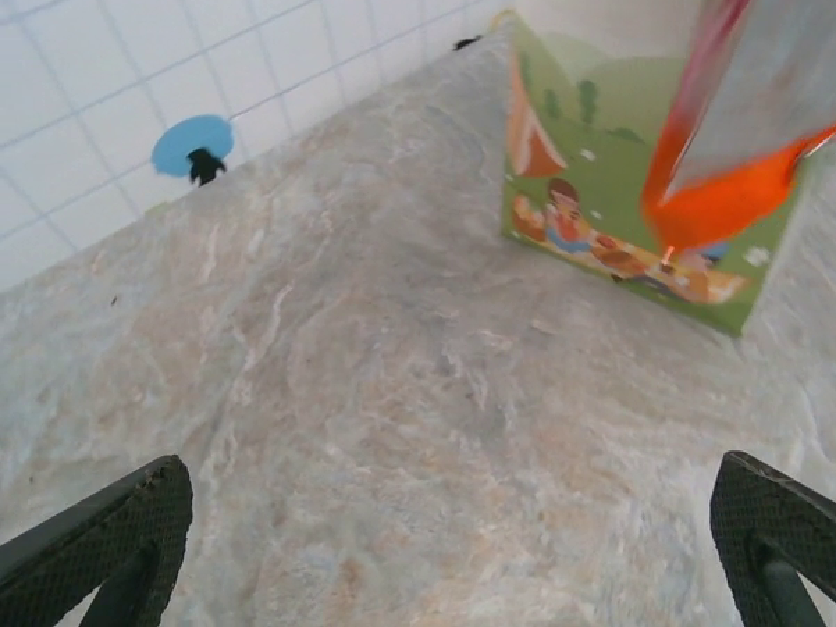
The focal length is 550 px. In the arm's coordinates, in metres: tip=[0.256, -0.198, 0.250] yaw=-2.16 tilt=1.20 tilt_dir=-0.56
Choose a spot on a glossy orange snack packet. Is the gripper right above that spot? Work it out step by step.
Glossy orange snack packet: at (712, 200)
Going straight down, the gripper lands: below the image
Gap right in the image ≈ 0.143 m
Gap up in the image ≈ 0.207 m
Image right, in the arm's axes = (cos(yaw), sin(yaw)) = (cos(-2.16), sin(-2.16)) = (-0.556, -0.831)
Image up, in the arm's axes = (-sin(yaw), cos(yaw)) = (0.831, -0.556)
Move = gap right × image right + gap up × image up = 0.143 × (-0.556, -0.831) + 0.207 × (0.831, -0.556) = (0.093, -0.234) m
New position = tip + move = (0.256, -0.198) + (0.093, -0.234) = (0.349, -0.432) m
Distance to move = √(0.093² + (-0.234)²) = 0.252 m
Lined up (within 0.02 m)? 0.252 ≥ 0.02, so no
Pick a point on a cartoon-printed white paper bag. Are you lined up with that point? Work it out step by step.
Cartoon-printed white paper bag: at (598, 127)
Going straight down, the gripper lands: below the image
Gap right in the image ≈ 0.084 m
Gap up in the image ≈ 0.251 m
Image right, in the arm's axes = (cos(yaw), sin(yaw)) = (cos(-2.16), sin(-2.16)) = (-0.556, -0.831)
Image up, in the arm's axes = (-sin(yaw), cos(yaw)) = (0.831, -0.556)
Move = gap right × image right + gap up × image up = 0.084 × (-0.556, -0.831) + 0.251 × (0.831, -0.556) = (0.162, -0.209) m
New position = tip + move = (0.256, -0.198) + (0.162, -0.209) = (0.418, -0.407) m
Distance to move = √(0.162² + (-0.209)²) = 0.264 m
Lined up (within 0.02 m)? 0.264 ≥ 0.02, so no
